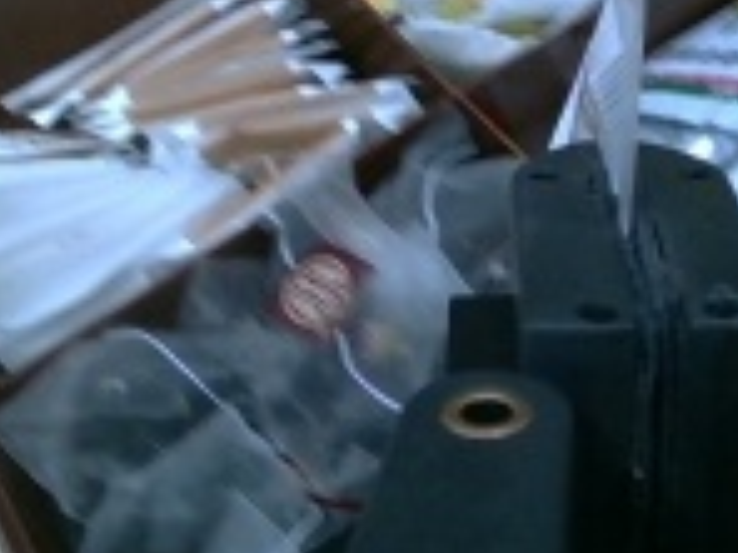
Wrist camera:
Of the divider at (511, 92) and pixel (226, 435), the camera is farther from the divider at (511, 92).
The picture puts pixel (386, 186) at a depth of 24.6 cm.
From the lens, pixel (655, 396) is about 8.1 cm away.
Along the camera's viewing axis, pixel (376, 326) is 22.0 cm out.
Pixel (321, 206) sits 24.2 cm from the camera.
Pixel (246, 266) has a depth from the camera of 24.1 cm.
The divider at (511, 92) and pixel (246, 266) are 7.4 cm apart.
